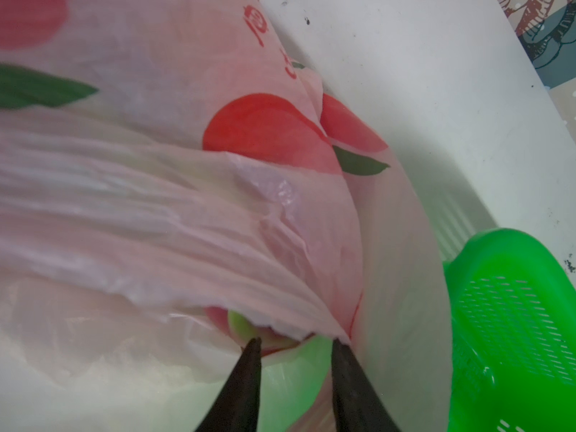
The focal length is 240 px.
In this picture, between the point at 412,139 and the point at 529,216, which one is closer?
the point at 412,139

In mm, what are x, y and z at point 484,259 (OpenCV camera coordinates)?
(122, 25, 146)

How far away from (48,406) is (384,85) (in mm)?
334

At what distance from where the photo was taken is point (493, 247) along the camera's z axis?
14.9 centimetres

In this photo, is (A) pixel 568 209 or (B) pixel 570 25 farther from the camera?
(A) pixel 568 209

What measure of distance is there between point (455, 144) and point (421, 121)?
54 millimetres

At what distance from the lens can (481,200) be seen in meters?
0.282

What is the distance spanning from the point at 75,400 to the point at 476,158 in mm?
405

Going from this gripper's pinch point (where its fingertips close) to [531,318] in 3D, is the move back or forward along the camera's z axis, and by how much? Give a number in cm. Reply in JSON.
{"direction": "forward", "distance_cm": 9.7}

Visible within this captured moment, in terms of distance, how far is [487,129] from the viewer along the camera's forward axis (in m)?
0.290

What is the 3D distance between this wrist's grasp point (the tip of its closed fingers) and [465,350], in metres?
0.269

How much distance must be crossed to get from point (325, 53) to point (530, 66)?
0.323m

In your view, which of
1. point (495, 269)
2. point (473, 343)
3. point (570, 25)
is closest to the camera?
point (495, 269)

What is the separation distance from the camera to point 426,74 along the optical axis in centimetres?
26.3

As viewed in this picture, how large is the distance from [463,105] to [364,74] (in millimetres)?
140

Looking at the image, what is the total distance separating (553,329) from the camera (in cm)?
18.7

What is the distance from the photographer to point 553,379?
219 mm

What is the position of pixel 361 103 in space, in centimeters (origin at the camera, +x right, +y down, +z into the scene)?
(7.3, -10.3, 23.5)

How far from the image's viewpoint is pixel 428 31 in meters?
0.267

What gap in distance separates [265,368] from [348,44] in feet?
0.866

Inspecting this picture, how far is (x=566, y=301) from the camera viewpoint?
170mm

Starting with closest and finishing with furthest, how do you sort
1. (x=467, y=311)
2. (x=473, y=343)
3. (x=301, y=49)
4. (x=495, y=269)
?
(x=495, y=269)
(x=301, y=49)
(x=467, y=311)
(x=473, y=343)

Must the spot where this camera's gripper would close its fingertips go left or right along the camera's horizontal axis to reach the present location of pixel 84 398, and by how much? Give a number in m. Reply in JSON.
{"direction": "left", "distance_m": 0.115}

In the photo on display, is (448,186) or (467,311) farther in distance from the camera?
(448,186)

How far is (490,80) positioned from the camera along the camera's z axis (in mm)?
296

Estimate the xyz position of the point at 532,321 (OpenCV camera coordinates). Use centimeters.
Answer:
(20.4, 8.2, 19.4)

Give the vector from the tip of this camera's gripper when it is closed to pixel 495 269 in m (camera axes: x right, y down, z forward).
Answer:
(0.157, -0.011, 0.086)
